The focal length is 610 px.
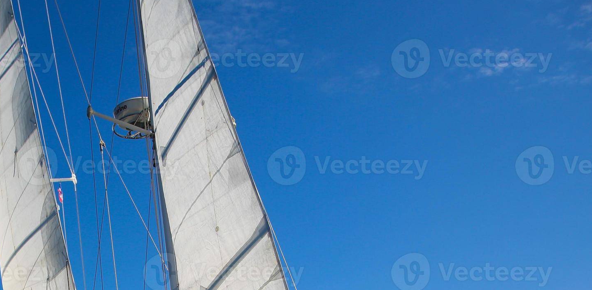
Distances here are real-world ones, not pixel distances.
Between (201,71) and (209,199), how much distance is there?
2.11 m

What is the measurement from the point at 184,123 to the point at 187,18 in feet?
5.94

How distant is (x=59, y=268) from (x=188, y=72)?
6.43m

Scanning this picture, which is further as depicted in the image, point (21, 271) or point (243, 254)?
point (21, 271)

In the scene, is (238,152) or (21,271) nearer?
(238,152)

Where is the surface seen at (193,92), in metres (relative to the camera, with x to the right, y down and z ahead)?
(-1.65, -0.85, 9.78)

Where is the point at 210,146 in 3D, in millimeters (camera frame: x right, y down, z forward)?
(-1323, 16, 9334)

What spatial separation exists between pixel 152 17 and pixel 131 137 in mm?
3126

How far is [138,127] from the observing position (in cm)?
1149

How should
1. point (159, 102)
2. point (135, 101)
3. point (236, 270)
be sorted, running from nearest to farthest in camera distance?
point (236, 270)
point (159, 102)
point (135, 101)

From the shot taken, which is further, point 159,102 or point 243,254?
point 159,102

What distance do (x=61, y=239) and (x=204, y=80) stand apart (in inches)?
255

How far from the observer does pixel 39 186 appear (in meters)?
14.2

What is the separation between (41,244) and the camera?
13.8 metres

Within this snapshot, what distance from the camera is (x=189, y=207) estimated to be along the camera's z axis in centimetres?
932

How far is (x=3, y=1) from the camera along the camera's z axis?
1614cm

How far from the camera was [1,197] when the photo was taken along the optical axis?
48.3ft

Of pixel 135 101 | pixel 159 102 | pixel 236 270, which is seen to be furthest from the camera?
pixel 135 101

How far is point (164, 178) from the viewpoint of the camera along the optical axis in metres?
9.83

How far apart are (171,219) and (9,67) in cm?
866

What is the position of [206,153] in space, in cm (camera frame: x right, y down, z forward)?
(-139, 12, 935)

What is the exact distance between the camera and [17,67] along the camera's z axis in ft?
50.4

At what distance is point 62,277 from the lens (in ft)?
44.1
